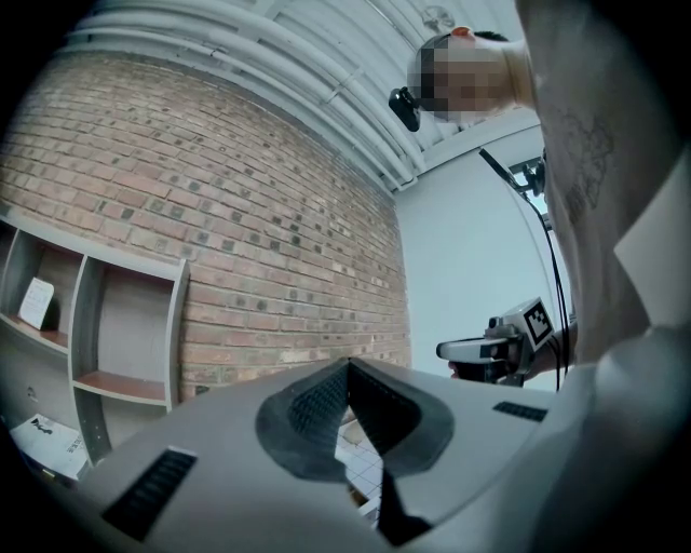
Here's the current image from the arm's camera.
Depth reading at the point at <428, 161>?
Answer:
roughly 1.386 m
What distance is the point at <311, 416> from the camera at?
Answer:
roughly 0.065 m
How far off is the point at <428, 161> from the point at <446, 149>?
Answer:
roughly 0.235 m
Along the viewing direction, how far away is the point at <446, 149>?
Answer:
roughly 1.260 m
